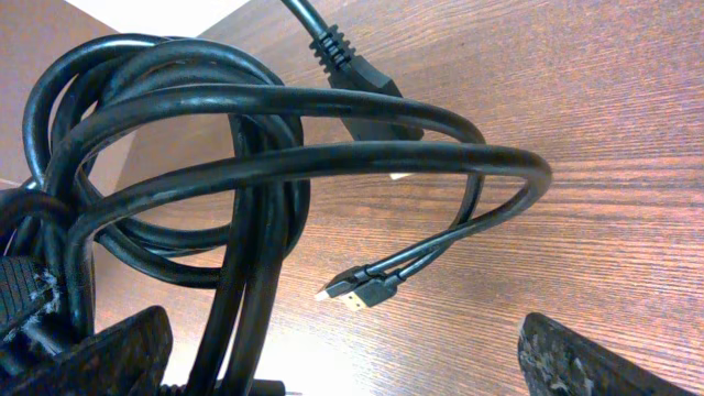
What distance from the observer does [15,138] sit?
711 mm

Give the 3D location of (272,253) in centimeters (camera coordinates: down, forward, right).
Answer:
(1.4, 8.9, -1.9)

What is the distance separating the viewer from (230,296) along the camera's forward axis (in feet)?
0.292

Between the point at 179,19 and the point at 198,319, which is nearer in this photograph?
the point at 198,319

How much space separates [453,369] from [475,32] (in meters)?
0.266

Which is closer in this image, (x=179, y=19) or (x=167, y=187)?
(x=167, y=187)

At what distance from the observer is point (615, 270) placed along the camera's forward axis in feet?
0.627

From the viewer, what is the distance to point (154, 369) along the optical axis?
8.7 cm

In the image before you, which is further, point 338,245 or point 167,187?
point 338,245

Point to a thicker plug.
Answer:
(363, 76)

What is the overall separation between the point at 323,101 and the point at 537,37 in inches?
10.22

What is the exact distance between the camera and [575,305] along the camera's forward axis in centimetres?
19.7

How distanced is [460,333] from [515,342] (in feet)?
0.112

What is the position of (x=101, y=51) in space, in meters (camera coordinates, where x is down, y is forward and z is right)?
(-0.043, 0.103, -0.072)

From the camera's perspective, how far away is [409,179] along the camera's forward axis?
0.298m

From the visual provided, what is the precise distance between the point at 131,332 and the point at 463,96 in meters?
0.280

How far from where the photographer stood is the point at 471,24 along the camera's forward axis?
0.310 meters

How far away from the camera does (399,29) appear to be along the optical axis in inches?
14.52
